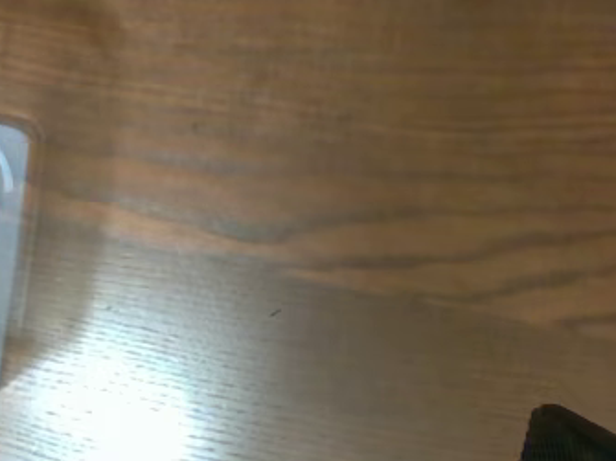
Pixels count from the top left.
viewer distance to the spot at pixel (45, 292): 327 mm
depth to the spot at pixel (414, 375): 326 mm
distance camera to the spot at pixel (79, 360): 331 mm
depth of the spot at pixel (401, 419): 329 mm
